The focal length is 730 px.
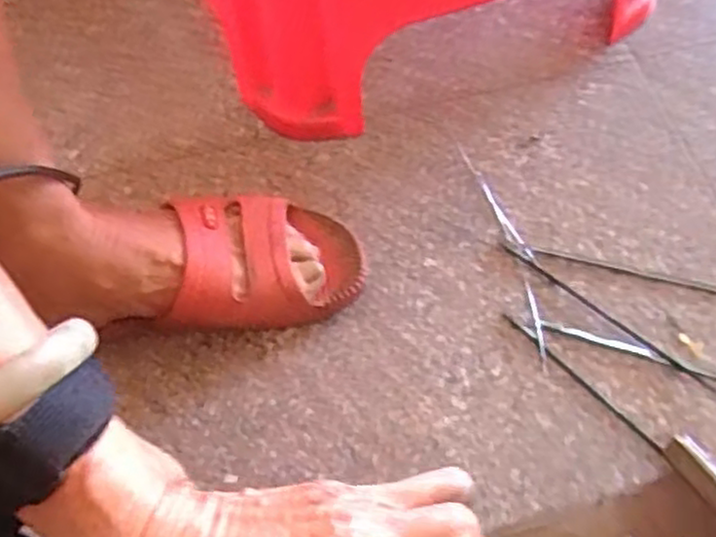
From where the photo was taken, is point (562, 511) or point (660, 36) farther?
point (660, 36)

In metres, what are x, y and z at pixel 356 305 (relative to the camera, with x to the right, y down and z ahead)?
(-0.001, 0.025, 0.487)

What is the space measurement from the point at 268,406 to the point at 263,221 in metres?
0.12

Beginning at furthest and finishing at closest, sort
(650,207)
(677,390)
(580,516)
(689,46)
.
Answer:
(689,46) → (650,207) → (677,390) → (580,516)

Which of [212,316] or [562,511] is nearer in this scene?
[562,511]

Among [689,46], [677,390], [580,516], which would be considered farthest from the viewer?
[689,46]

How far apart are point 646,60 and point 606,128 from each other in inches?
3.42

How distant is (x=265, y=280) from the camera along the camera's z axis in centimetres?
45.6

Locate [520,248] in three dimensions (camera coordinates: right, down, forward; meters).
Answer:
(0.114, -0.014, 0.501)

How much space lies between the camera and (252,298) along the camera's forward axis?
455 millimetres

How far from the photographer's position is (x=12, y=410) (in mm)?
237

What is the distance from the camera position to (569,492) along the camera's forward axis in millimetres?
415

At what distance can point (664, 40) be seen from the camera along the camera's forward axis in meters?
0.60

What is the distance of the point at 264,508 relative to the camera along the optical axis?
10.44 inches

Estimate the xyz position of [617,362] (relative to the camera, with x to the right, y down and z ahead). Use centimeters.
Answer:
(16.5, 6.0, 45.6)

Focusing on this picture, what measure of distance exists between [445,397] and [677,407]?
143mm

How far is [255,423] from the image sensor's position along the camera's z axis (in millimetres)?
453

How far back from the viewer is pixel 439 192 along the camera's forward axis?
1.767 ft

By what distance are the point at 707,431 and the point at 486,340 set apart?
0.14 meters

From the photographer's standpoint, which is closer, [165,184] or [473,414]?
[473,414]

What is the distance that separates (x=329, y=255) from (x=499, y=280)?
0.386ft

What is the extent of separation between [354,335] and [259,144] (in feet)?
0.61

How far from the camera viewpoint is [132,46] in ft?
2.10
